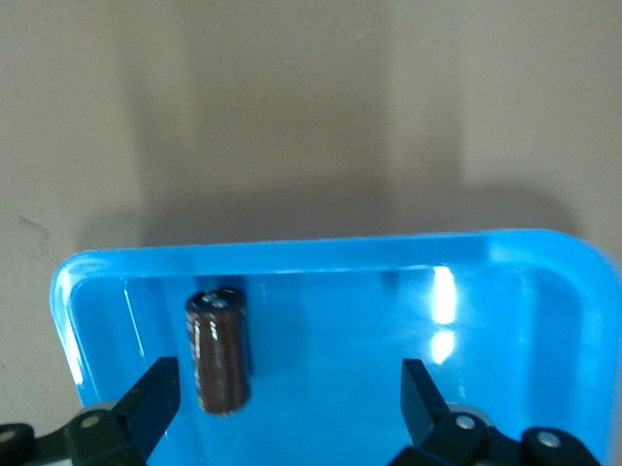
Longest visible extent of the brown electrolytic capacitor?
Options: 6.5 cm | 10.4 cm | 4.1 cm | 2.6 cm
6.5 cm
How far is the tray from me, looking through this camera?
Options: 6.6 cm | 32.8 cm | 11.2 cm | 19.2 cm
19.2 cm
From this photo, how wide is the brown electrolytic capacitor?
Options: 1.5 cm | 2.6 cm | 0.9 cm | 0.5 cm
2.6 cm
